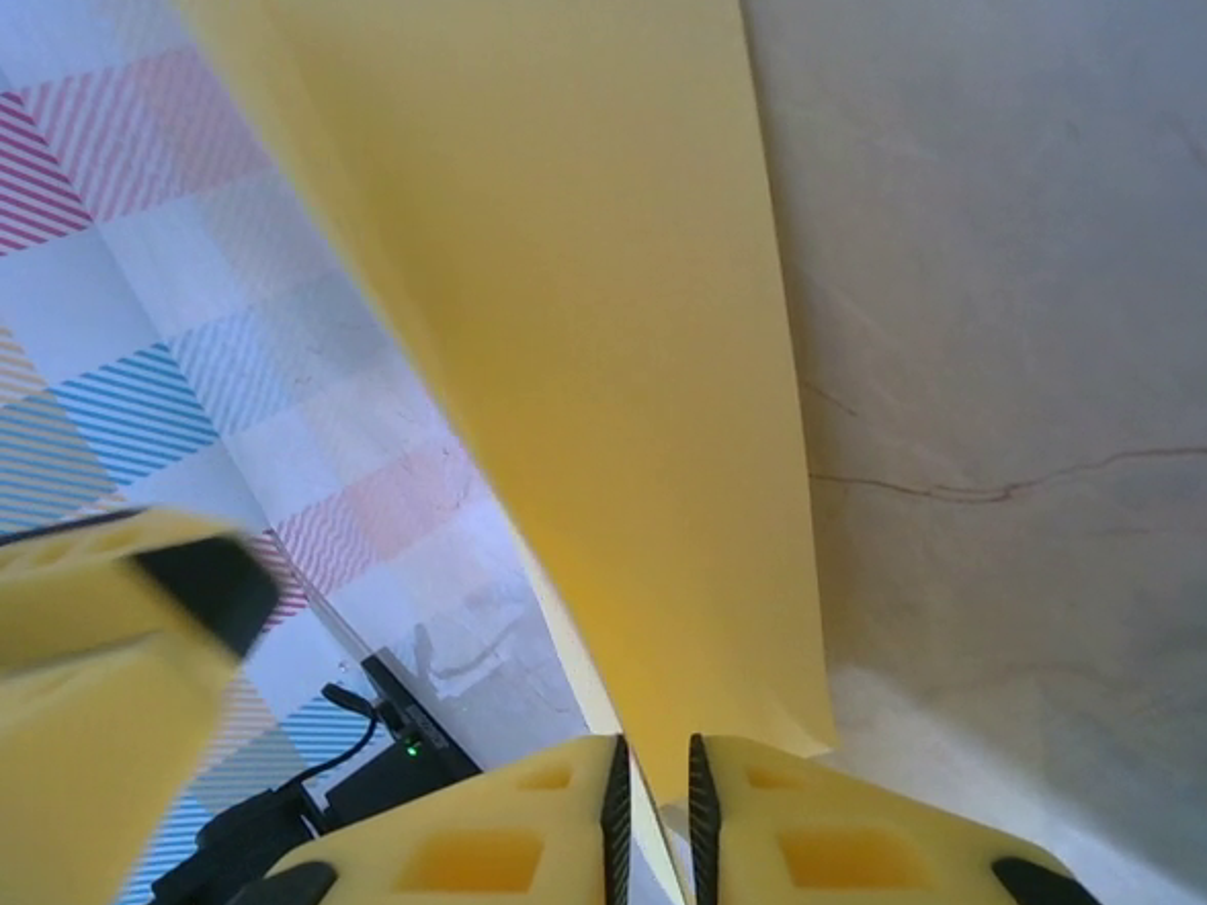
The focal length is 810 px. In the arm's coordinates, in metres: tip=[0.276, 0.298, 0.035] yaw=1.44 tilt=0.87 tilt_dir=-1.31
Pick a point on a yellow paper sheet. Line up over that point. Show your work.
Yellow paper sheet: at (525, 160)
Going straight down, the gripper lands at: (788, 660)
Error right in the picture: about -0.044 m
Error up in the picture: about 0.054 m
Picture right, in the arm's axes = (cos(yaw), sin(yaw)) = (cos(1.44), sin(1.44)) = (0.130, 0.991)
Picture up, in the arm's axes = (-sin(yaw), cos(yaw)) = (-0.991, 0.130)
Move = error right * picture right + error up * picture up = -0.044 * (0.130, 0.991) + 0.054 * (-0.991, 0.130) = (-0.059, -0.037) m
New position = tip + move = (0.276, 0.298) + (-0.059, -0.037) = (0.217, 0.261) m
Distance to move = sqrt((-0.059)^2 + (-0.037)^2) = 0.070 m
Lined up before the move (within 0.02 m)? 0.070 >= 0.02, so no
